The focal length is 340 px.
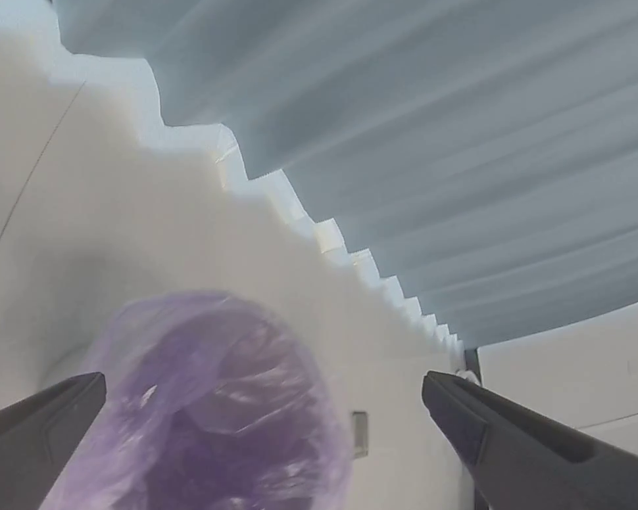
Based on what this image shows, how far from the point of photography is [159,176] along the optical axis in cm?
50.3

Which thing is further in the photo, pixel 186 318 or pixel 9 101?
pixel 9 101

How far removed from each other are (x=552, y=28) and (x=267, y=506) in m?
0.660

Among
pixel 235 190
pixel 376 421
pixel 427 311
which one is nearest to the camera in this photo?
pixel 235 190

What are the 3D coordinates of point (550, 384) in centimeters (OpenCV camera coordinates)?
(128.4, 72.1, 168.8)

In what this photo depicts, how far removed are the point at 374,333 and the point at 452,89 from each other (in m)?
0.736

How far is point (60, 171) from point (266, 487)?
43.7 cm

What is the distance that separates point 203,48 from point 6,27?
312mm

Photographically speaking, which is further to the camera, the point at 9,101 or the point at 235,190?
the point at 235,190

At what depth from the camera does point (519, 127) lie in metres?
0.583

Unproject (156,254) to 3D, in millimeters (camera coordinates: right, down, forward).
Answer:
(-238, 3, 468)

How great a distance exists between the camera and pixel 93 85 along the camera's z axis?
42.0 centimetres

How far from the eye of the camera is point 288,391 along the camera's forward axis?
28.6 centimetres

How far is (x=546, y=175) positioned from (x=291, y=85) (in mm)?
592

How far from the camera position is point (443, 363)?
1629 mm

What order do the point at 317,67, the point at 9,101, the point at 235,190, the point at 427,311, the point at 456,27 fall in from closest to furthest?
1. the point at 9,101
2. the point at 456,27
3. the point at 317,67
4. the point at 235,190
5. the point at 427,311

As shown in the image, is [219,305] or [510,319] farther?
[510,319]

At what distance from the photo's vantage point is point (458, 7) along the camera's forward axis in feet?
1.365

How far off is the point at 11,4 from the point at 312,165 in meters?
0.643

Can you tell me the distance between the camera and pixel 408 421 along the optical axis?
109.7 cm

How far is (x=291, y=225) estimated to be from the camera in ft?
2.646

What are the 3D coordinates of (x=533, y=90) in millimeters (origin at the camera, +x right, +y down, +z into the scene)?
(385, -271, 513)

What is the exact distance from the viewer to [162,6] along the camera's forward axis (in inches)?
14.69
